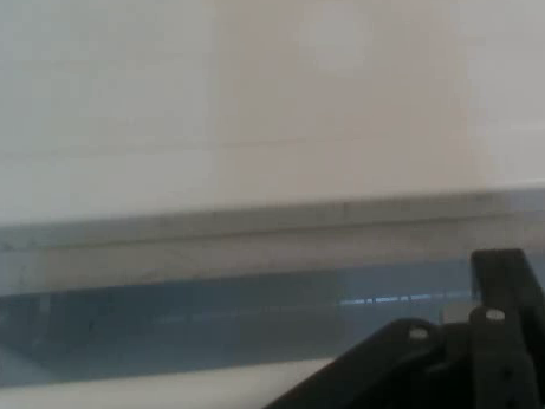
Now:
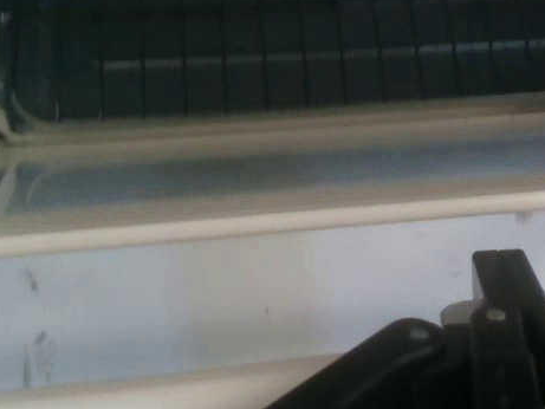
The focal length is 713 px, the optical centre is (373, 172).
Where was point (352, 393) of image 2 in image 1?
on the gripper
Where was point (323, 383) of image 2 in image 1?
on the gripper
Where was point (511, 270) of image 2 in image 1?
on the gripper
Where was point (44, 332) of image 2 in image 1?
out of view
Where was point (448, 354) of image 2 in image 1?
on the gripper
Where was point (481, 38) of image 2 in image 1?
hidden
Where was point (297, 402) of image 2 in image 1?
on the gripper
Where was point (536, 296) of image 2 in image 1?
on the gripper
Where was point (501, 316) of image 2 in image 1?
on the gripper
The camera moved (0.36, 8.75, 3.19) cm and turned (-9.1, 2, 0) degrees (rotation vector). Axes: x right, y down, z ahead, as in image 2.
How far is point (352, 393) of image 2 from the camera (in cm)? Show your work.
Same point in image 1: it moves with the camera, so can't triangulate
Depth by eye ≈ 11.3 cm
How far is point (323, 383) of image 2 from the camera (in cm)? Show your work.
Same point in image 1: it moves with the camera, so can't triangulate
Depth by eye ≈ 11.6 cm
